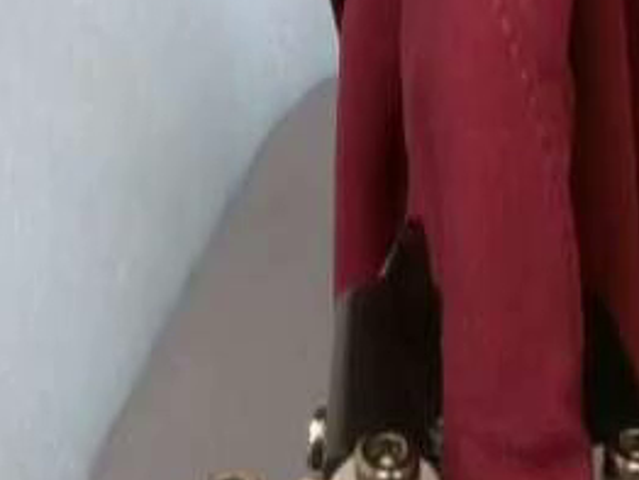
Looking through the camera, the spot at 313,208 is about 33.8 inches away.
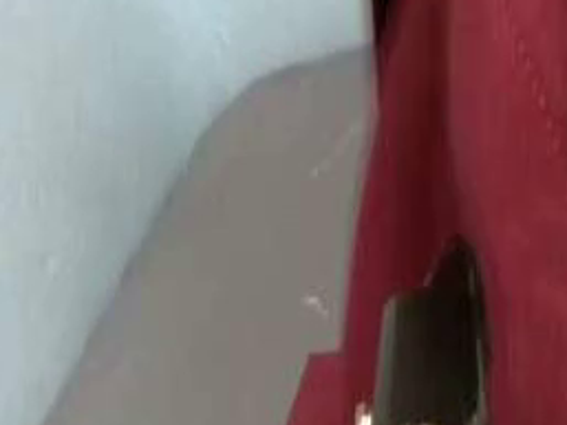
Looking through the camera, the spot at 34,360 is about 29.5 inches away.
